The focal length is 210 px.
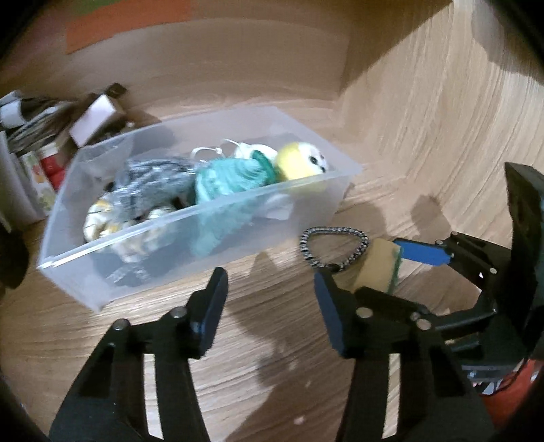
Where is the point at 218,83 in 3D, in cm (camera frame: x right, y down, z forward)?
(-8.7, -22.7, 28.5)

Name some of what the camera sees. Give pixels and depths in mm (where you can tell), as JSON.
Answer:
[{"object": "clear plastic bin", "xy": [299, 217]}, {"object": "yellow-and-green sponge", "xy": [377, 265], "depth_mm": 146}, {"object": "black-and-white hair band", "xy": [333, 244]}, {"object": "yellow-and-white plush ball", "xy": [299, 163], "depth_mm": 152}]

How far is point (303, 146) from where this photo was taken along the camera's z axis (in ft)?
0.52

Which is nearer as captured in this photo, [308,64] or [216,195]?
[216,195]

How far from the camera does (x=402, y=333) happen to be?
0.06 m

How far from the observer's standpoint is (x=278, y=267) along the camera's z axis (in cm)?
17.7

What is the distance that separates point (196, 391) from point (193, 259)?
0.10 meters

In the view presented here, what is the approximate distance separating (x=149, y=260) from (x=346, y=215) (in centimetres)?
20.3

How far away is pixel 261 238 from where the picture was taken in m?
0.17

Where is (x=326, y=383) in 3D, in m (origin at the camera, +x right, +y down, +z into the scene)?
(0.040, 0.118, 0.113)

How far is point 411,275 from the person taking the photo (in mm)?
180

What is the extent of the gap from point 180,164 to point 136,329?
12.9 cm

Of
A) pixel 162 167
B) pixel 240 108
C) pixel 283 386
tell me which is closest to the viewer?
pixel 283 386

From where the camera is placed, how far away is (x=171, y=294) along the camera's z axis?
14.9 cm

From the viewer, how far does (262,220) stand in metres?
0.15

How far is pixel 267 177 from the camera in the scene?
0.14m

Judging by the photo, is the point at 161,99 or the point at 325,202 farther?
the point at 161,99

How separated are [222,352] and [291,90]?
420mm
